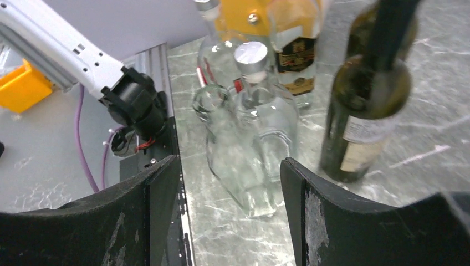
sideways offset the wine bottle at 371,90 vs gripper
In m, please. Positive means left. -0.127
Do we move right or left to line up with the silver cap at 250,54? right
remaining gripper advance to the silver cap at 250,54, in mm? 128
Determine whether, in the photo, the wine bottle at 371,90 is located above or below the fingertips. above
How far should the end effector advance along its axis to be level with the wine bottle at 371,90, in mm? 90
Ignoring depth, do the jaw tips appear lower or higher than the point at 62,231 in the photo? higher
